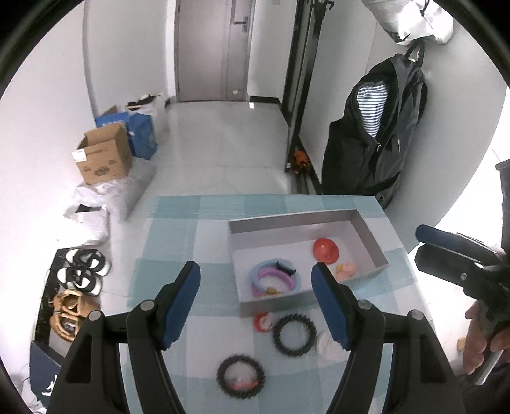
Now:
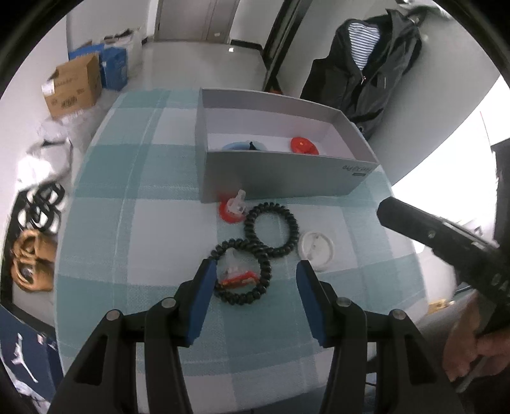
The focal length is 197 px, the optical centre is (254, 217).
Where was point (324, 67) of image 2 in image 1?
[339, 137]
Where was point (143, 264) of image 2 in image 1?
[198, 363]
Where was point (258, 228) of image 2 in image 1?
[283, 335]
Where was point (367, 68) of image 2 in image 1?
[381, 131]
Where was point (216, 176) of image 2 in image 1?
[250, 309]
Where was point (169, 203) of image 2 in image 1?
[214, 318]
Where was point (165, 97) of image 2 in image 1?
[196, 204]
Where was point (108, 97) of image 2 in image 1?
[140, 166]
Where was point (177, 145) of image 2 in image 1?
[214, 263]
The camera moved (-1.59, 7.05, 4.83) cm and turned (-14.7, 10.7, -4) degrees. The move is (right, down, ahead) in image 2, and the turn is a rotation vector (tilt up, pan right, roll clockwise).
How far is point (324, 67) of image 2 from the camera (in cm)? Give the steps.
In image 1: (339, 137)
Lens distortion: too large to triangulate
Estimated depth ≈ 35.1 cm
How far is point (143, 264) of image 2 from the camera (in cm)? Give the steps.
In image 1: (198, 363)
Lens distortion: too large to triangulate
Estimated depth ≈ 13.2 cm
